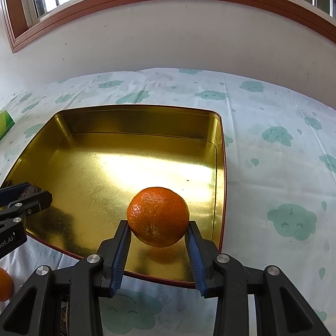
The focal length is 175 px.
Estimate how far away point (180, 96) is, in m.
0.301
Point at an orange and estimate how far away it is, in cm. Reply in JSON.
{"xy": [158, 217], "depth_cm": 10.3}
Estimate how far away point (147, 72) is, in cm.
38.0
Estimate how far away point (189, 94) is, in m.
0.304
